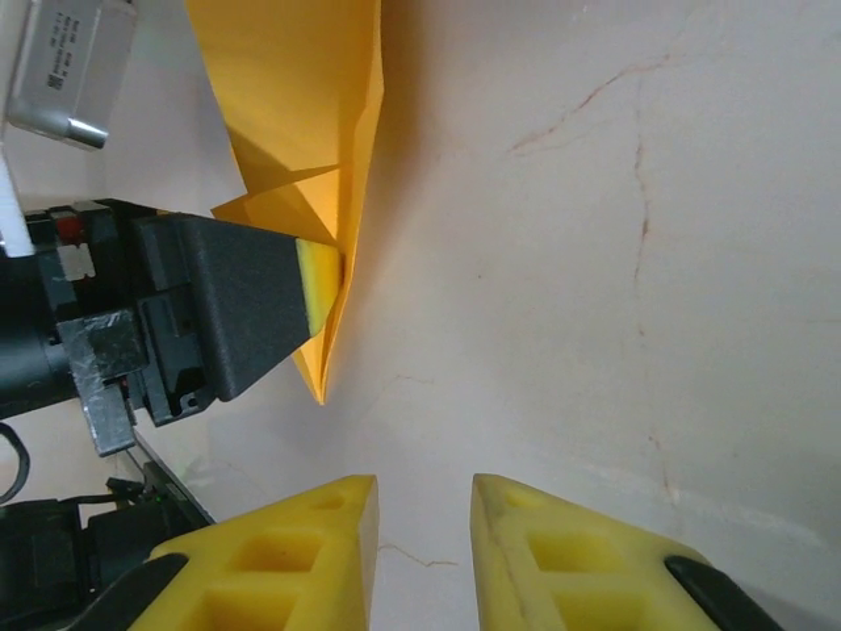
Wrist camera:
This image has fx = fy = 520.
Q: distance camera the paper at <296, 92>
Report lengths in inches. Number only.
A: 6.5
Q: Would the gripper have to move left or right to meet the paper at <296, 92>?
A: left
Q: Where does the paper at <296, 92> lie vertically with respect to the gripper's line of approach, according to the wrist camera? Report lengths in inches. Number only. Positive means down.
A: -2.4
